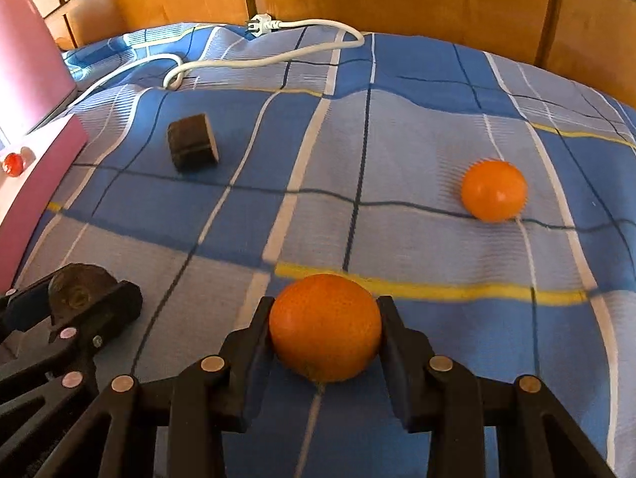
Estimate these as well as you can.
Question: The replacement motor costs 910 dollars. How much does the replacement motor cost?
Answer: The replacement motor costs 910 dollars.

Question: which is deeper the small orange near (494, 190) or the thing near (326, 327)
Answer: The more distant is the small orange.

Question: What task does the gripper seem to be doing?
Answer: Picking up an orange fruit

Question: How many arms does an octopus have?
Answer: An octopus has eight arms.

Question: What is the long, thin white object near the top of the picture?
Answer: A cable with a plug

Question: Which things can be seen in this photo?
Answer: Two orange fruits, gripper, checked cloth, white cable with plug, dark block, pink objects

